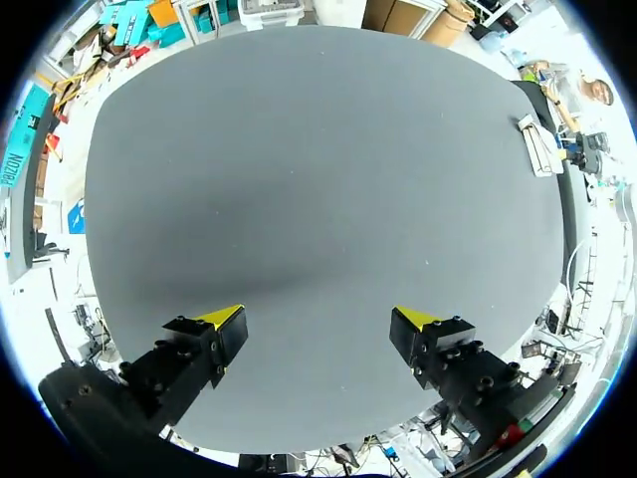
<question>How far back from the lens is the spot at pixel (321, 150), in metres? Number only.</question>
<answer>0.22</answer>
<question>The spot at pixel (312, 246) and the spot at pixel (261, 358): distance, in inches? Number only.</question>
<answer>6</answer>
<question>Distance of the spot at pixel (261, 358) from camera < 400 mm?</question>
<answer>Yes.</answer>
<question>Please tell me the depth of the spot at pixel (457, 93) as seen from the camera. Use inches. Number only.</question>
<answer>10</answer>
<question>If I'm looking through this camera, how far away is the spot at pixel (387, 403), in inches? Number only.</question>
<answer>9</answer>
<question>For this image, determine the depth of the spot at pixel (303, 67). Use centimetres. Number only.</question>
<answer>21</answer>
